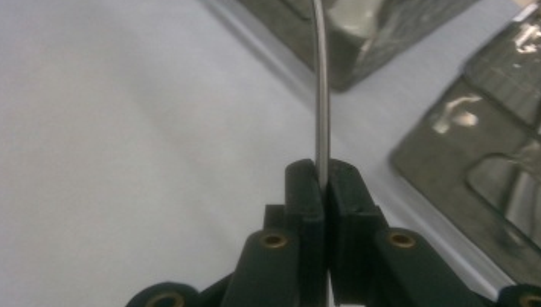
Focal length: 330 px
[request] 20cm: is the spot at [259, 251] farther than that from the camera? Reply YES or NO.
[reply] NO
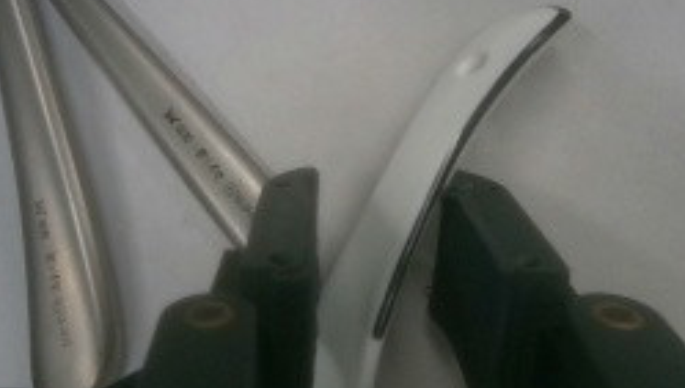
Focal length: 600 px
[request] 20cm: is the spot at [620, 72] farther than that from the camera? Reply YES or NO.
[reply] NO
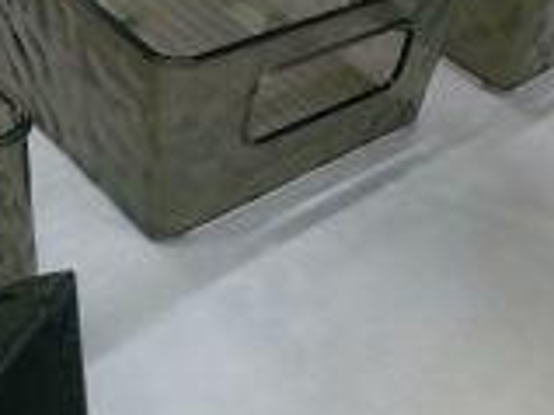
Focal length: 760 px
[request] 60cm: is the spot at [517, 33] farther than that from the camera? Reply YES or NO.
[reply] NO
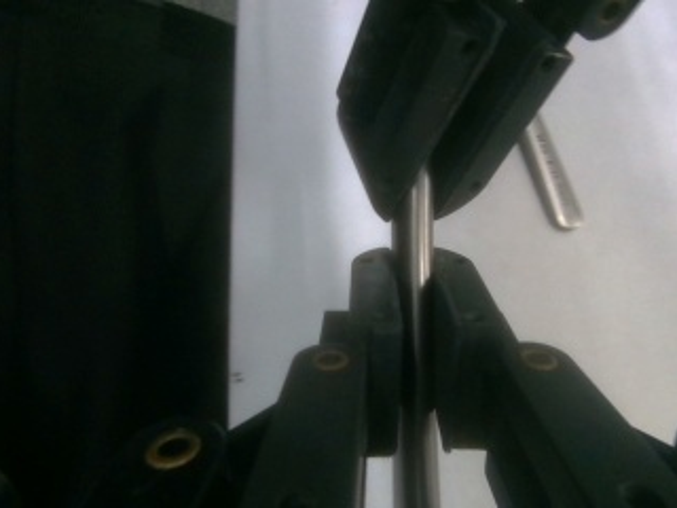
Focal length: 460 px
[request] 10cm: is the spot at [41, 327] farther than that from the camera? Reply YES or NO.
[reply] YES
